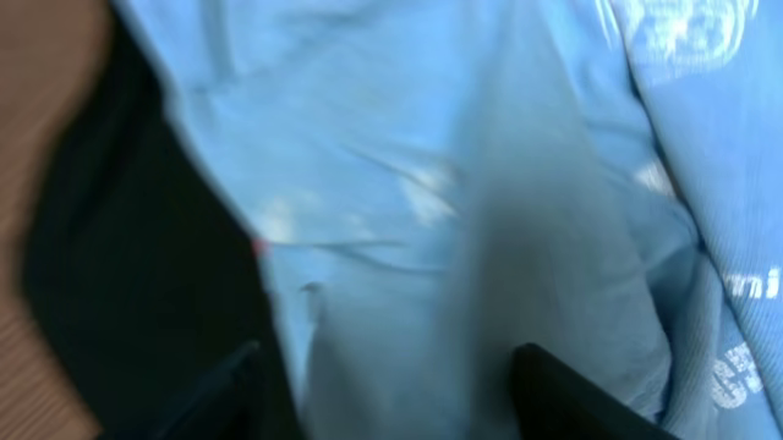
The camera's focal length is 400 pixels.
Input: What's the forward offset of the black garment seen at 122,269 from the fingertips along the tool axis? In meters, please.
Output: 0.053 m
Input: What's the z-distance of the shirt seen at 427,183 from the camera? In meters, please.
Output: 0.126 m
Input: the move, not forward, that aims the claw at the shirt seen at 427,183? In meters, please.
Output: right: 0.012 m / up: 0.029 m
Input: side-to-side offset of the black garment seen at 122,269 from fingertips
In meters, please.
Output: left: 0.099 m
